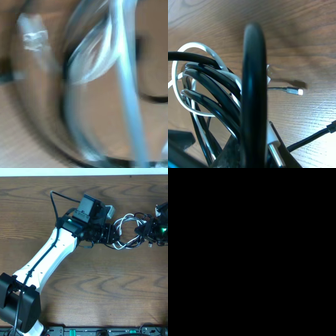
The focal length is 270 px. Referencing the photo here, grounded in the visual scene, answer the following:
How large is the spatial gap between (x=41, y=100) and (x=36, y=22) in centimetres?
7.4

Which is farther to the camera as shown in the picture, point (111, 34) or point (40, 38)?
point (111, 34)

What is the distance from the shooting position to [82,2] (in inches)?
11.44

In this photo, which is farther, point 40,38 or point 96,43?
point 96,43

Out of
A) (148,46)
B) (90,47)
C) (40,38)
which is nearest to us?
(40,38)

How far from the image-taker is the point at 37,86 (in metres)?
0.263

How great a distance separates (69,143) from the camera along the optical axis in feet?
0.919

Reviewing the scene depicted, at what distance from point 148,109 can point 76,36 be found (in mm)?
134

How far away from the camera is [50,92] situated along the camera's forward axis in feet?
0.886

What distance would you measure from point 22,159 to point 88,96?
93mm

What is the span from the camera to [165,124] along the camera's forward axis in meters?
0.360

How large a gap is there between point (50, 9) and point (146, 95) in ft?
0.519

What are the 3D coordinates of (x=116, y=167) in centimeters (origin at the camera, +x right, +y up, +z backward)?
(3.9, -9.9, -31.3)

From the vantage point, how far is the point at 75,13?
286mm

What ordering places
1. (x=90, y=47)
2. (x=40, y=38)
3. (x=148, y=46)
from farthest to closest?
(x=148, y=46), (x=90, y=47), (x=40, y=38)

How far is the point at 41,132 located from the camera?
0.867 feet

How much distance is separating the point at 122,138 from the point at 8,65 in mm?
156

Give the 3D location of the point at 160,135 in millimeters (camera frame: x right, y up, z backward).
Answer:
(103, -69, -354)

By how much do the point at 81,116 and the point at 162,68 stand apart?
14.0cm

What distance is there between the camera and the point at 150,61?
0.345 meters

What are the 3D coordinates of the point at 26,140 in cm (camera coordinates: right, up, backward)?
(-5.3, -5.3, -25.6)

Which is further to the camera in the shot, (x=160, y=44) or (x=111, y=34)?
(x=160, y=44)

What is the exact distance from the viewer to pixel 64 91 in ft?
0.912
